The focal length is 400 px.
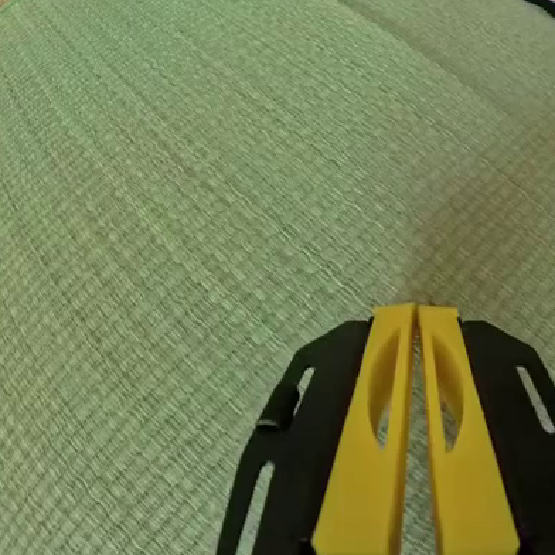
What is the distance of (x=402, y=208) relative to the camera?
6.86 inches

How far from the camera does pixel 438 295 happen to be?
0.155 meters

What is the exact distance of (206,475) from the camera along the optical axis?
13.8cm

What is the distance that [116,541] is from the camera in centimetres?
13.3

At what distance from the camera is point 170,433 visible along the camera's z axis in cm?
14.6

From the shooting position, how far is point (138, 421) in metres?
0.150

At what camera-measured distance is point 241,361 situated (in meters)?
0.154
